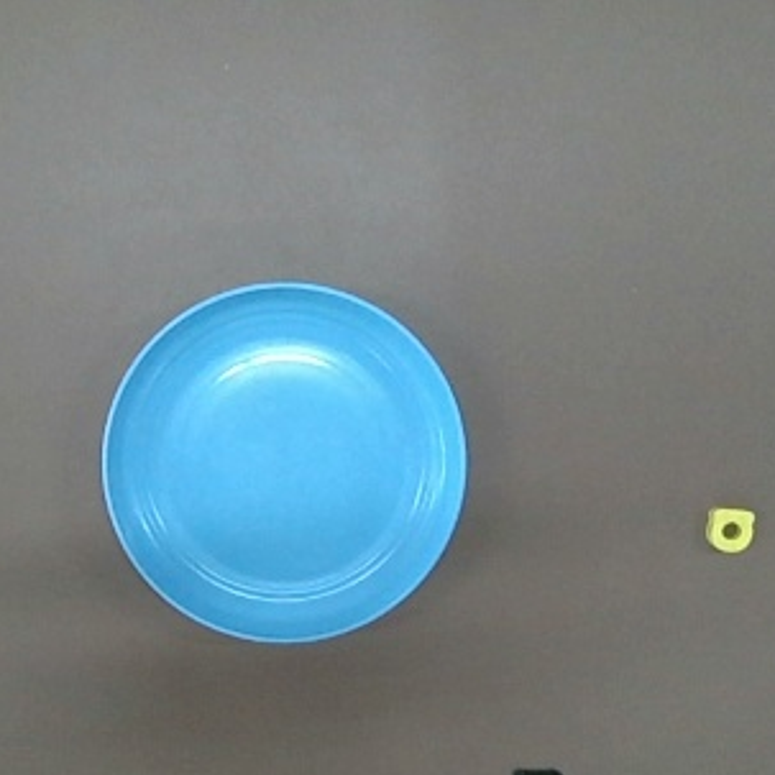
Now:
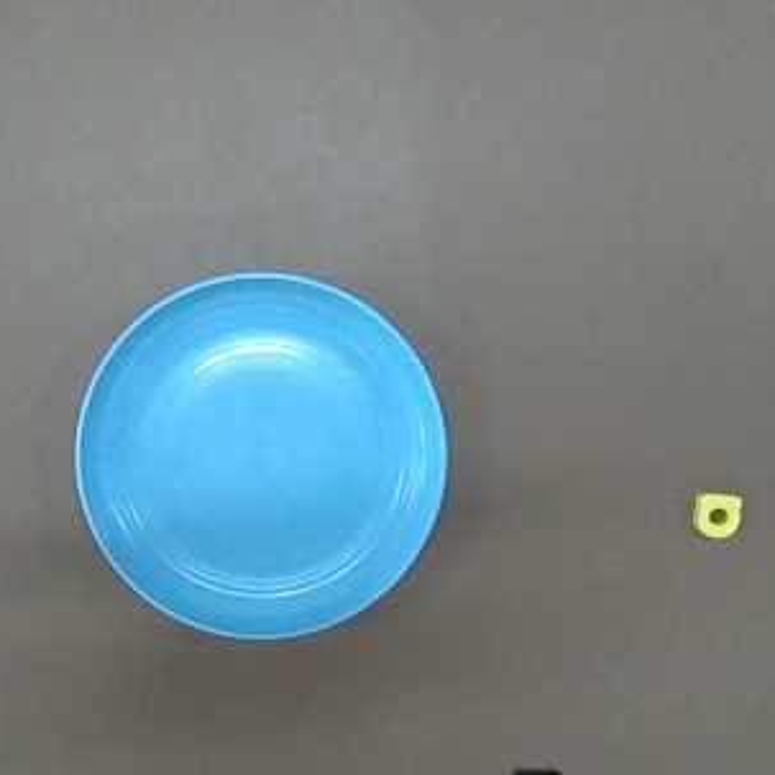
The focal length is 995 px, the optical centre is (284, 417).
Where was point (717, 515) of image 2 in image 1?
[730, 529]
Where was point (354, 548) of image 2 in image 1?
[373, 555]
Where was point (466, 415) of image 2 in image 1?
[485, 427]
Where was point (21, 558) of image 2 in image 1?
[45, 559]
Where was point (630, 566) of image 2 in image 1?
[644, 578]
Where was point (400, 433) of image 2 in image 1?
[420, 443]
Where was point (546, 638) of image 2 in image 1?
[559, 648]
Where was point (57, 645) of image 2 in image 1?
[78, 646]
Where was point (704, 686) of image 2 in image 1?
[715, 699]
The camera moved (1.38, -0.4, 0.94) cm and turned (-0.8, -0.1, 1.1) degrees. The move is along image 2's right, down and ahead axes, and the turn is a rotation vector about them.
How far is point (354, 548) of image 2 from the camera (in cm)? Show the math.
Match in image 1: (373, 555)
Lens distortion: small
Without the rotation = (373, 555) rotated by (0.8, 0.1, -1.1) degrees = (377, 539)
Shift in x = 377 - 354 = 23 px
Pixels from centre = 377 - 284 = 93 px
Depth = (focal length * move right - pixels from centre * move ahead) / shift = (995 * 1.38 - 93 * 0.94) / 23 = (1373.1 - 87.42) / 23 = 1285.68 / 23 = 55.9 cm
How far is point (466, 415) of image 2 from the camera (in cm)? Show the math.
Match in image 1: (485, 427)
Lens distortion: small
Without the rotation = (485, 427) rotated by (0.8, 0.1, -1.1) degrees = (487, 409)
Shift in x = 487 - 466 = 21 px
Pixels from centre = 487 - 284 = 203 px
Depth = (focal length * move right - pixels from centre * move ahead) / shift = (995 * 1.38 - 203 * 0.94) / 21 = (1373.1 - 190.82) / 21 = 1182.28 / 21 = 56.3 cm
